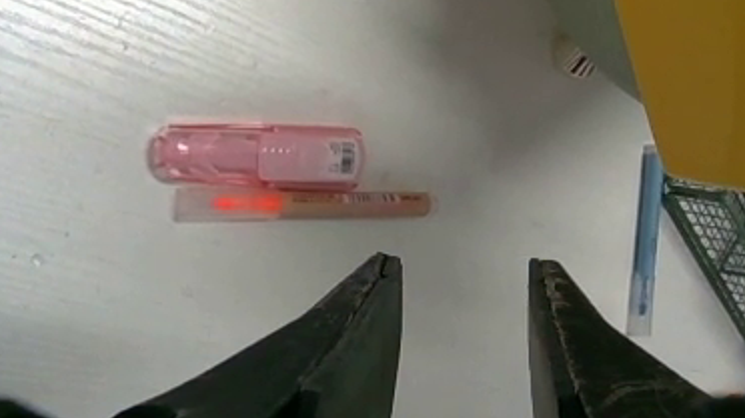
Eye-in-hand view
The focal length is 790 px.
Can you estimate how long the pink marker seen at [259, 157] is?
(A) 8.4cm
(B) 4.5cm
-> A
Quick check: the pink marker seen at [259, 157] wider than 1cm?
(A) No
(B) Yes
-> B
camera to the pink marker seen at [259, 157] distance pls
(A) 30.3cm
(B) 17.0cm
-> A
